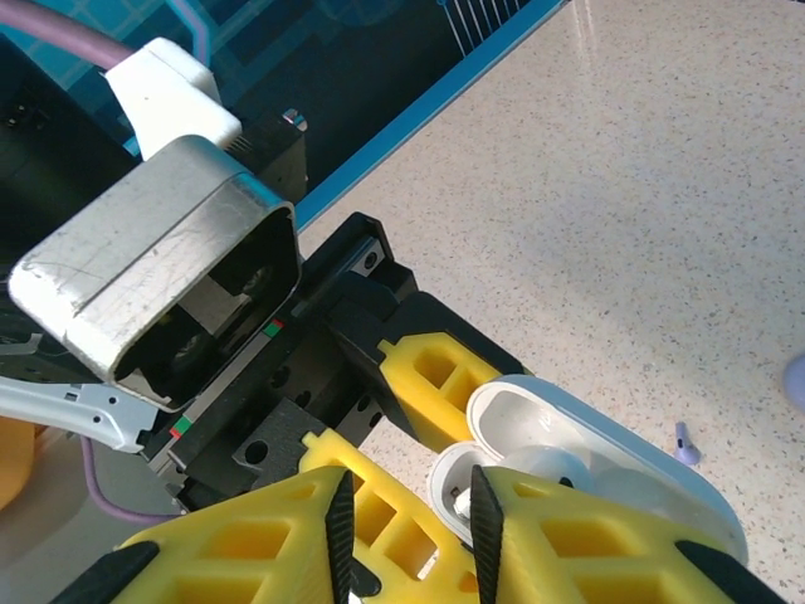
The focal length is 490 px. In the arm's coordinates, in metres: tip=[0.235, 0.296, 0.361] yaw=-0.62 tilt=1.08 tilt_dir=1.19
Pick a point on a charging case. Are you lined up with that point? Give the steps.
Charging case: at (516, 412)
Going straight down, the gripper lands at: (455, 511)
Gap right in the image: about 0.019 m
Gap up in the image: about 0.018 m
Image right, in the arm's axes = (cos(yaw), sin(yaw)) = (cos(-0.62), sin(-0.62)) = (0.814, -0.581)
Image up, in the arm's axes = (-sin(yaw), cos(yaw)) = (0.581, 0.814)
Move = gap right * image right + gap up * image up = 0.019 * (0.814, -0.581) + 0.018 * (0.581, 0.814) = (0.026, 0.004) m
Goal = tip + move = (0.235, 0.296) + (0.026, 0.004) = (0.261, 0.300) m
Distance to move = sqrt(0.026^2 + 0.004^2) = 0.026 m
Lined up (within 0.02 m)? 0.026 >= 0.02, so no
